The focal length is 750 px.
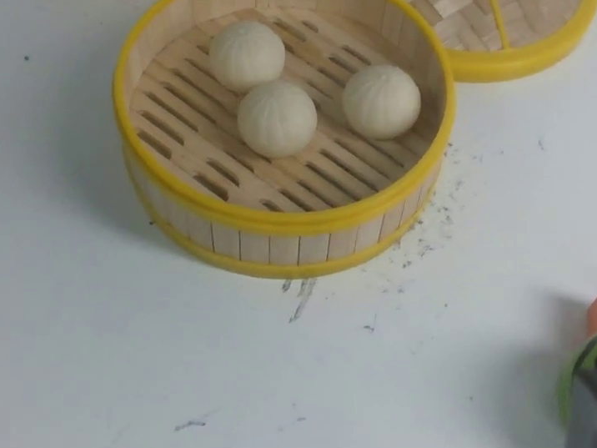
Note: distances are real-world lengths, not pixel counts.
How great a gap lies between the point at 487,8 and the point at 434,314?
26.1cm

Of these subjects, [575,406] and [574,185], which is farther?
[574,185]

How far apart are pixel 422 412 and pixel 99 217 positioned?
25.1 centimetres

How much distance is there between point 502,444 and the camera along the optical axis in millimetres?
432

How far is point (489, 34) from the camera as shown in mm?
586

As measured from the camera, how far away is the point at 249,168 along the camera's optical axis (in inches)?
19.91

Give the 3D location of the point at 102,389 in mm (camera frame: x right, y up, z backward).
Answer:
(-116, -98, -452)

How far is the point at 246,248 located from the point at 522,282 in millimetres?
182

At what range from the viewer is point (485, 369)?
45.8cm

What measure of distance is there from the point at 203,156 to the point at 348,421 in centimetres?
19.7

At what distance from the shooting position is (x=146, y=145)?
0.512 m

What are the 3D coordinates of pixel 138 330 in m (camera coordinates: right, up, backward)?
(-0.099, -0.067, -0.472)

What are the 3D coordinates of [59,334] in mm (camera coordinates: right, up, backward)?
(-148, -68, -472)

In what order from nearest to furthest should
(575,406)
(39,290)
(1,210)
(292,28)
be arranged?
(575,406)
(39,290)
(1,210)
(292,28)

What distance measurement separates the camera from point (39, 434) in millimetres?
437

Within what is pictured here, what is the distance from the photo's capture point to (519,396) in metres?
0.449

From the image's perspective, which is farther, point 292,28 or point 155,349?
point 292,28

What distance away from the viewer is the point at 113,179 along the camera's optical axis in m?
0.540

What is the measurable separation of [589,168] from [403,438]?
0.247 metres

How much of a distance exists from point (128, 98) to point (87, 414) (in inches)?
7.97

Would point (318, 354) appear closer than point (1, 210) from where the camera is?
Yes

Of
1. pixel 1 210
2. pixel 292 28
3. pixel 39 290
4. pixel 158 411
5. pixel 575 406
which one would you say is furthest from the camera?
pixel 292 28

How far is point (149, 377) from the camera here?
0.456 m
